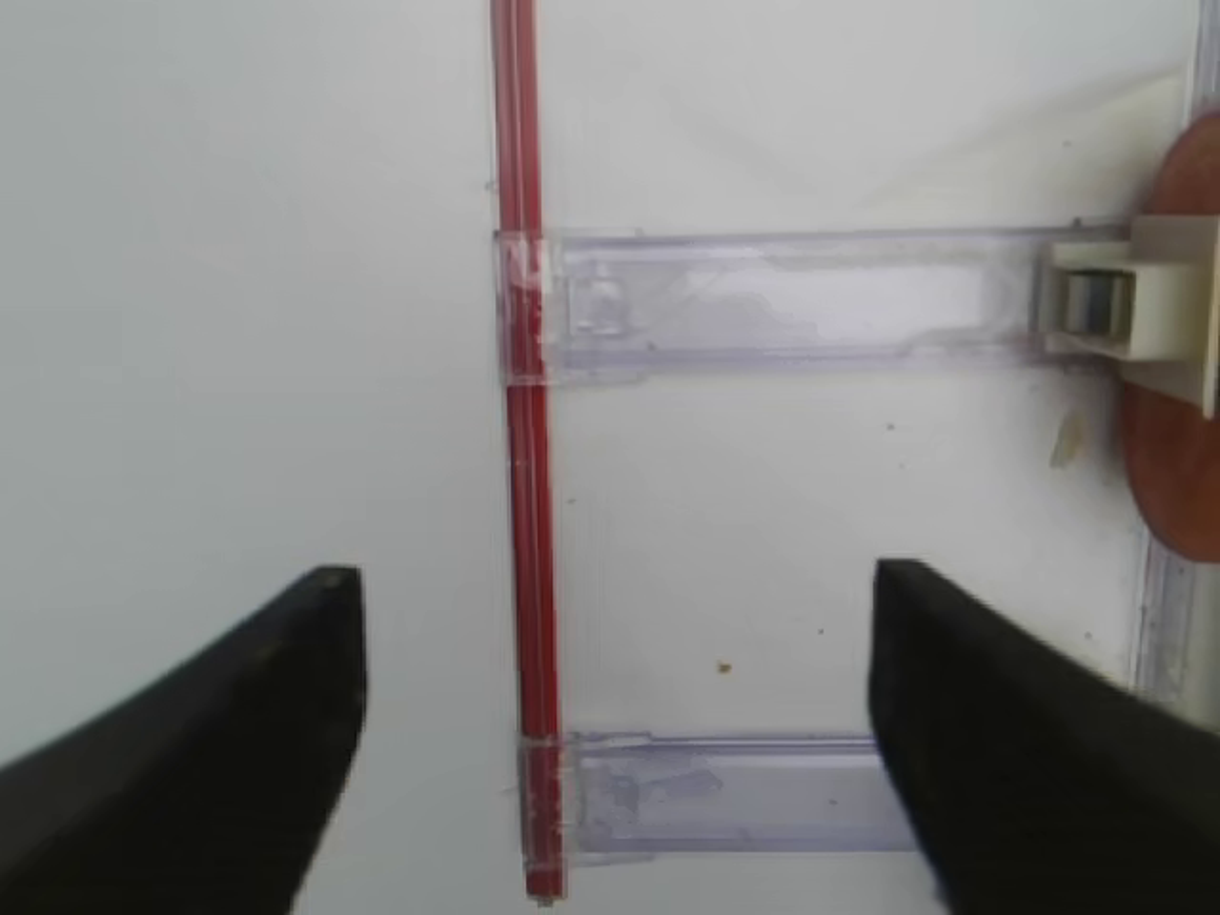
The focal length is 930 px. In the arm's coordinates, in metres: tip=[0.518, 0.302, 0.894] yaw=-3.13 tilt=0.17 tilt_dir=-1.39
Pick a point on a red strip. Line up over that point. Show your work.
Red strip: pixel (519, 439)
Where the gripper would land: (624, 419)
Gap right in the picture ≈ -0.027 m
Gap up in the picture ≈ -0.006 m
Picture right, in the arm's axes = (cos(yaw), sin(yaw)) = (cos(-3.13), sin(-3.13)) = (-1.000, -0.012)
Picture up, in the arm's axes = (-sin(yaw), cos(yaw)) = (0.012, -1.000)
Move = gap right * picture right + gap up * picture up = -0.027 * (-1.000, -0.012) + (-0.006) * (0.012, -1.000) = (0.027, 0.006) m
Goal = tip + move = (0.518, 0.302) + (0.027, 0.006) = (0.545, 0.308) m
Distance to move = sqrt(0.027^2 + 0.006^2) = 0.028 m
Lined up before moving (within 0.02 m)? 0.028 >= 0.02, so no
